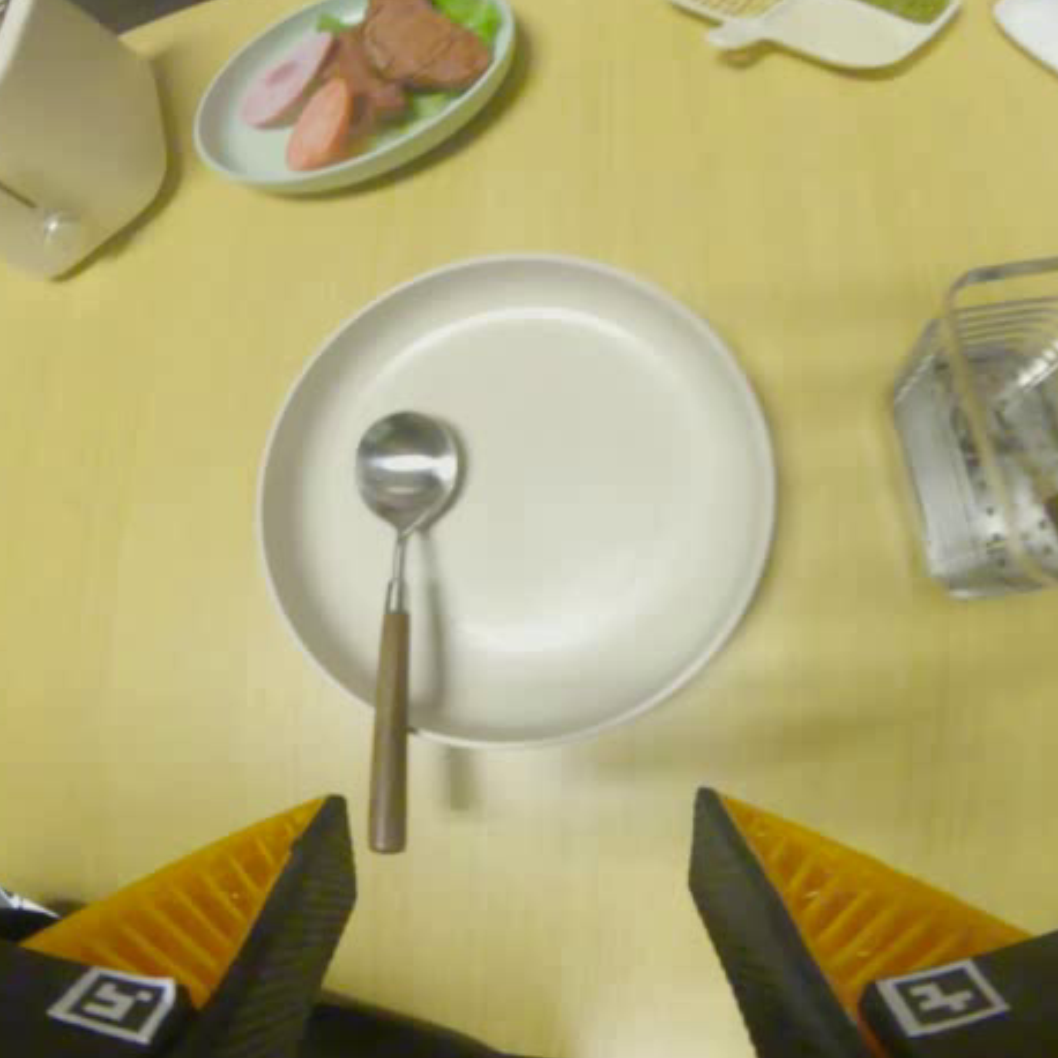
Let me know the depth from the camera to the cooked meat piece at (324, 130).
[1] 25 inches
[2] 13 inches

[2] 13 inches

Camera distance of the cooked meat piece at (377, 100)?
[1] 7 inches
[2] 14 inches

[2] 14 inches

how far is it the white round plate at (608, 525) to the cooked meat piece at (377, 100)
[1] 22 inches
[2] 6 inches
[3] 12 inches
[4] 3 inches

[3] 12 inches

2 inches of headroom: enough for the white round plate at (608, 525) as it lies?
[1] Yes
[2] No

[1] Yes

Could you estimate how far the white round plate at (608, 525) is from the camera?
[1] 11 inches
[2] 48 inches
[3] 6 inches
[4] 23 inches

[1] 11 inches

